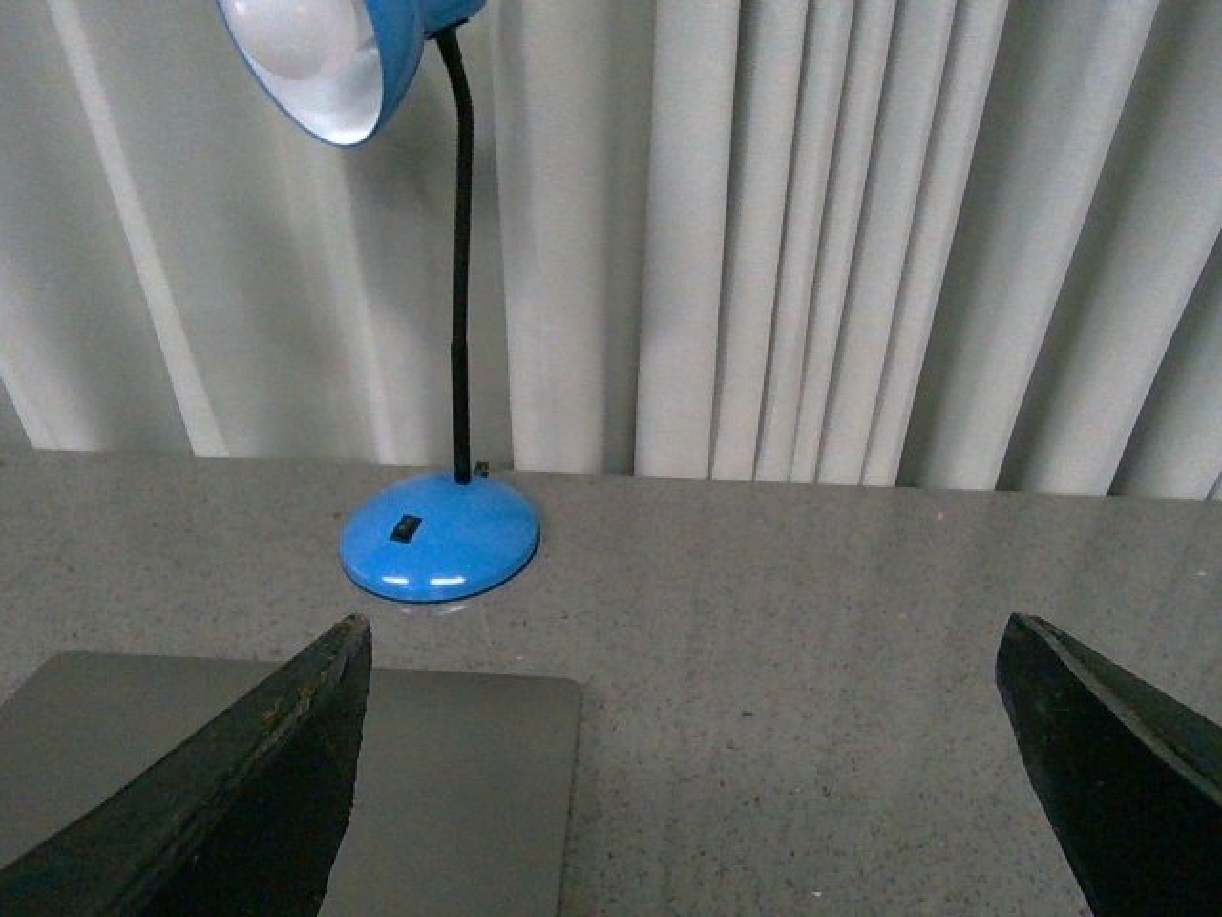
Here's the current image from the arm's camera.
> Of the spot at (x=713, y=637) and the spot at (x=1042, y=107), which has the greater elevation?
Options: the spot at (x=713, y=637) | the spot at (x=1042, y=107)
the spot at (x=1042, y=107)
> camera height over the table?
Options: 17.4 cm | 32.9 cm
32.9 cm
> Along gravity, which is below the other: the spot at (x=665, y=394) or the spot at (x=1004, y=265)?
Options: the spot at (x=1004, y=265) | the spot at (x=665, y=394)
the spot at (x=665, y=394)
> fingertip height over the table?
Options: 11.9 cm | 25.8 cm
25.8 cm
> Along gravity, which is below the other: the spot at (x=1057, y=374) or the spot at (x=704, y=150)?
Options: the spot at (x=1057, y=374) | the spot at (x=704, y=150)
the spot at (x=1057, y=374)
